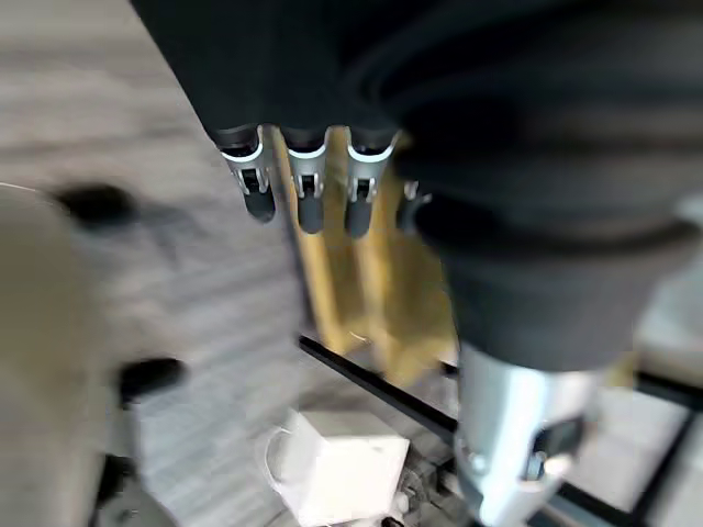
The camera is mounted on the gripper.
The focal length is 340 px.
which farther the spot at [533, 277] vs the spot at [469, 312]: The spot at [469, 312].
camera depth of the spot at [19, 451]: 160 mm.
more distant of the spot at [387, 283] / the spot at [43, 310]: The spot at [387, 283].
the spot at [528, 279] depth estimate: 79 mm.
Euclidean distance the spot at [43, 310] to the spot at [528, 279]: 252 mm.
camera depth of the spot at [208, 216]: 662 mm.
